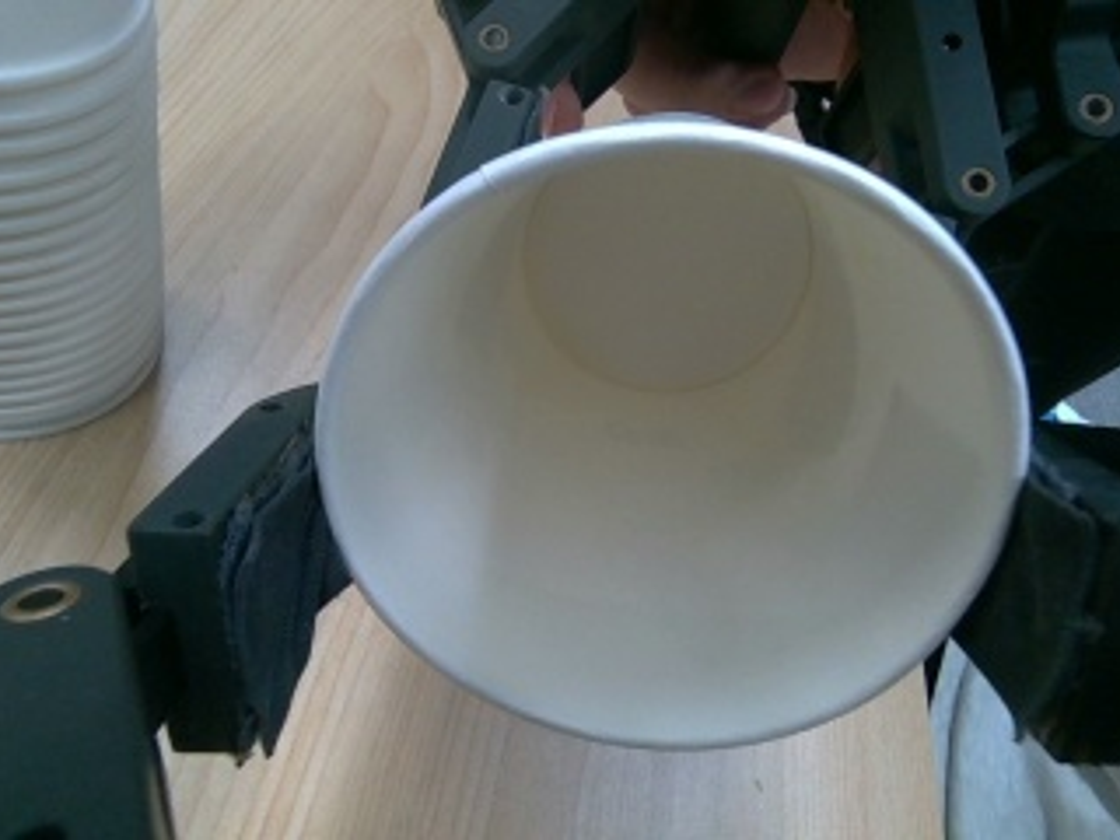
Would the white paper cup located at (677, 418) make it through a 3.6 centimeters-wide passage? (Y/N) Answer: N
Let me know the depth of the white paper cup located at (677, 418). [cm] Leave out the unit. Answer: 14
